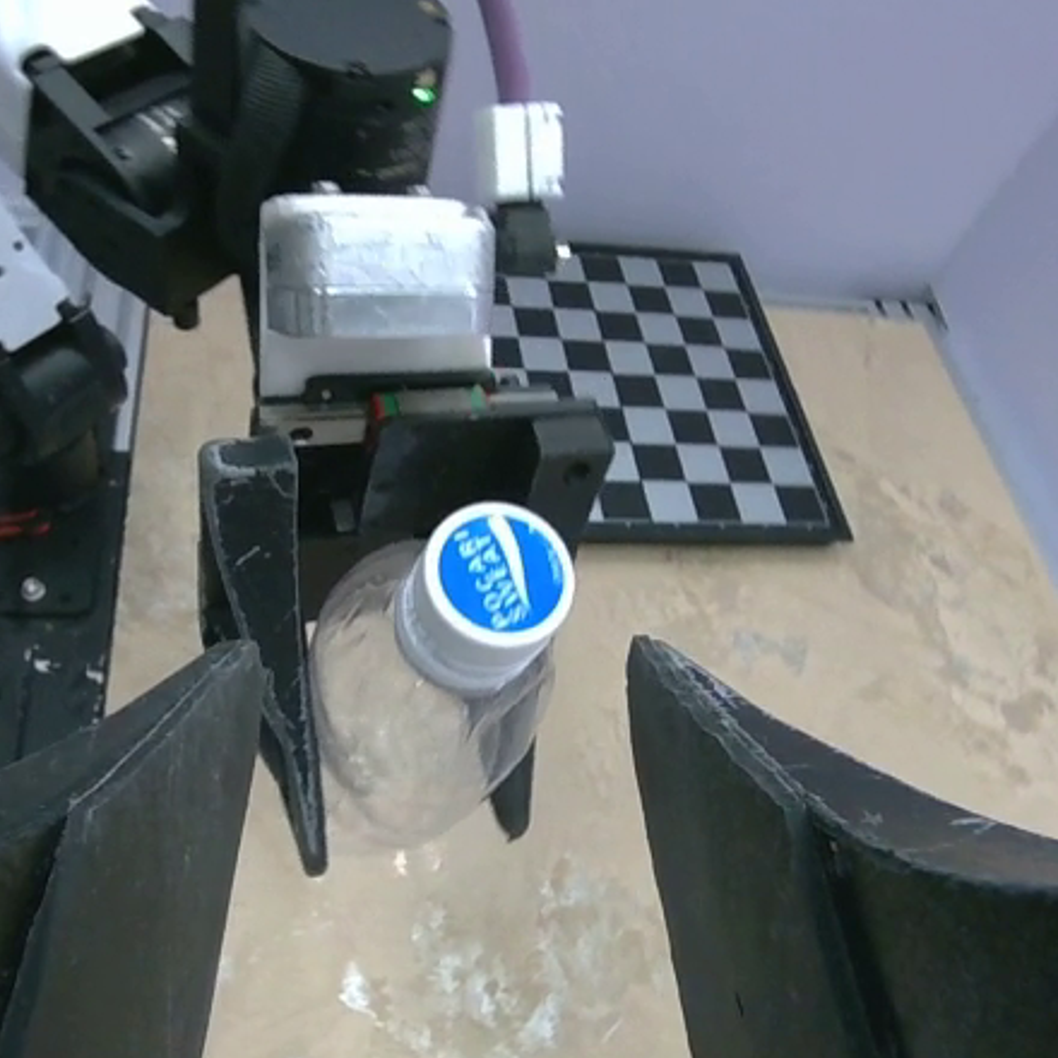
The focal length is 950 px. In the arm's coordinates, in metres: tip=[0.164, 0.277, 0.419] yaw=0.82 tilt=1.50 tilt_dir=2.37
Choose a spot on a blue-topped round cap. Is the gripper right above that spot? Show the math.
Blue-topped round cap: pixel (489, 575)
Where the gripper would land: (314, 1039)
Gap right in the picture ≈ 0.011 m
Gap up in the picture ≈ 0.025 m
Picture right, in the arm's axes = (cos(yaw), sin(yaw)) = (cos(0.82), sin(0.82)) = (0.682, 0.731)
Picture up, in the arm's axes = (-sin(yaw), cos(yaw)) = (-0.731, 0.682)
Move = gap right × picture right + gap up × picture up = 0.011 × (0.682, 0.731) + 0.025 × (-0.731, 0.682) = (-0.011, 0.025) m
Target = tip + move = (0.164, 0.277) + (-0.011, 0.025) = (0.153, 0.302) m
Distance to move = √((-0.011)² + 0.025²) = 0.027 m
Lined up (within 0.02 m)? 0.027 ≥ 0.02, so no
